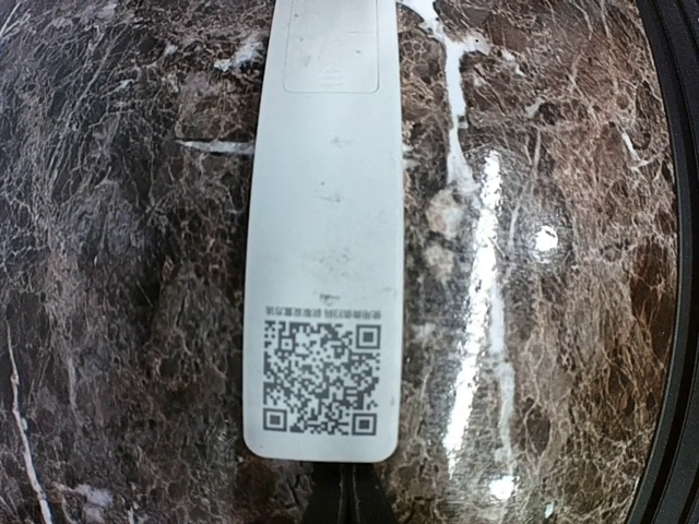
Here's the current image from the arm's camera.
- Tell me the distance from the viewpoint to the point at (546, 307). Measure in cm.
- I'd estimate 10.0 centimetres.
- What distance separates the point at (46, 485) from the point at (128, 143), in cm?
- I'd say 13.1 centimetres.
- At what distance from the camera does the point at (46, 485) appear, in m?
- Depth: 0.093 metres.
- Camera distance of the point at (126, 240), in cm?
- Somewhere near 10.4 centimetres.
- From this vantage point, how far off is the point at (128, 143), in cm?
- Maybe 10.7 centimetres.
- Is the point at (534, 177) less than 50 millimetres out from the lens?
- No
